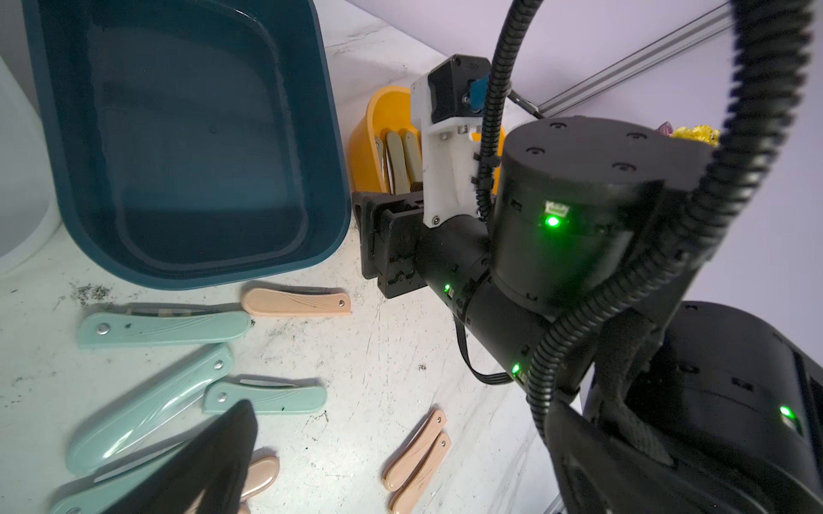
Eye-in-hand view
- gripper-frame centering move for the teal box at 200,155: 16.7 centimetres to the left, 4.8 centimetres up
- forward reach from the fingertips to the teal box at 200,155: 18.2 centimetres
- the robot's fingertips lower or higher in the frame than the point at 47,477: higher
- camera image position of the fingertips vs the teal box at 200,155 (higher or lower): lower
